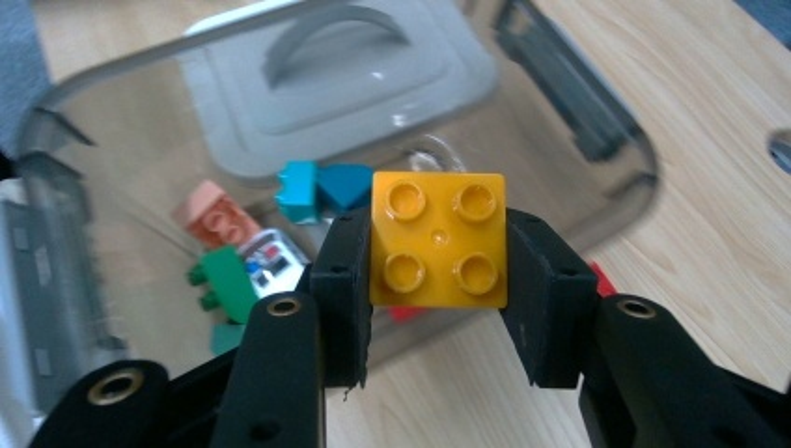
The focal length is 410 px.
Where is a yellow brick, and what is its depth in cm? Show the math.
Position in the image: (437, 210)
Edge pixels: (438, 174), (438, 307)
Size in pixels = 307 - 174 = 133 px
Real size ≈ 3.2 cm
Depth = focal length * real size / size in pixels = 410 * 3.2 / 133 = 9.9 cm
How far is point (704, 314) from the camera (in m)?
0.277
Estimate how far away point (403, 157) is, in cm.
31.0
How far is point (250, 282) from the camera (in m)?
0.224
